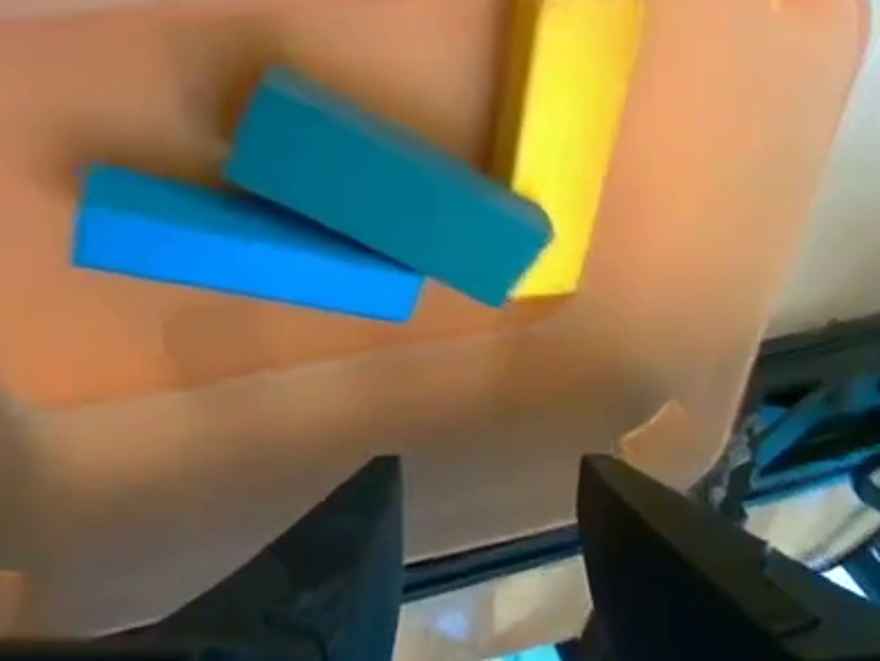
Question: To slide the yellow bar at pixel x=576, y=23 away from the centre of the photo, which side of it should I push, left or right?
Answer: Left

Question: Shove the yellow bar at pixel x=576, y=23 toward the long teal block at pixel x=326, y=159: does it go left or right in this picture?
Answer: Left

